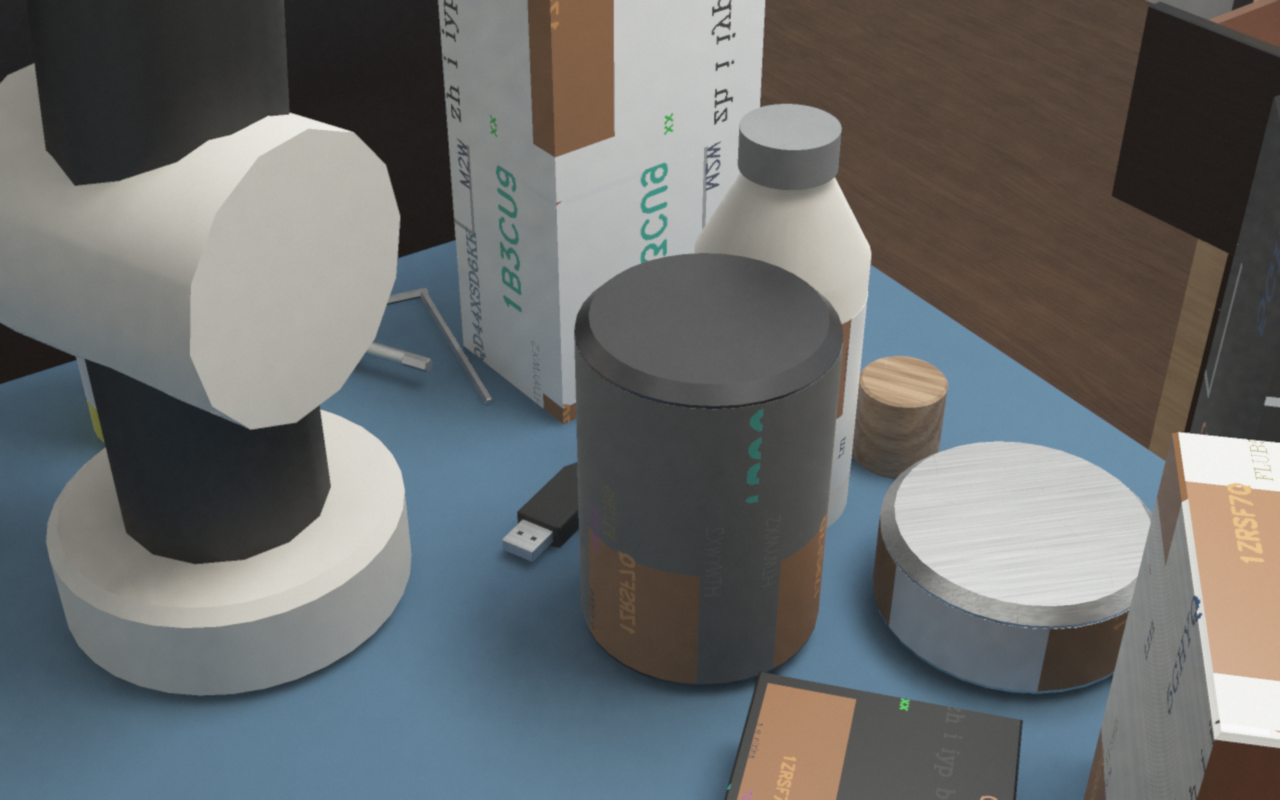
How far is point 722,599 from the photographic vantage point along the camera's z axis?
46.0cm

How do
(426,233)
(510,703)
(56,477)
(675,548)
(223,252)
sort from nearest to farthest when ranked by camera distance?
(223,252) → (675,548) → (510,703) → (56,477) → (426,233)

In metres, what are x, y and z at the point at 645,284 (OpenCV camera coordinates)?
(0.002, -0.033, 0.460)

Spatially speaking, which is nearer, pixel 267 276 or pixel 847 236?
pixel 267 276

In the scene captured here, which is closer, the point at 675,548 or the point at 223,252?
the point at 223,252

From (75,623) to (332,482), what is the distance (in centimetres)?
8.6

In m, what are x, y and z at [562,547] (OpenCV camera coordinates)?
(-0.025, 0.048, 0.536)

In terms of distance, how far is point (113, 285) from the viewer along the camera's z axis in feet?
1.336

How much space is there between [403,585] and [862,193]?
2.055 m

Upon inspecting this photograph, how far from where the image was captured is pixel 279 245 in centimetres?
41.7

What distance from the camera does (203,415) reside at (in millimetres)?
446

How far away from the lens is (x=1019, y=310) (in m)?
2.223

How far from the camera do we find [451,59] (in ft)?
1.824

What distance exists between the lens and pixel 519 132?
538 millimetres

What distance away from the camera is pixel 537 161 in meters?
0.536

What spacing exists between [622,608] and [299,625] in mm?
93

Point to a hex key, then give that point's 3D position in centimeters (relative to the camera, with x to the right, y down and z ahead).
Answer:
(448, 337), at (-7.4, -2.4, 63.1)

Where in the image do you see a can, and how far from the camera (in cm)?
[1010,565], 47.7 cm

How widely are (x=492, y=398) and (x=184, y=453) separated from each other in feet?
0.550
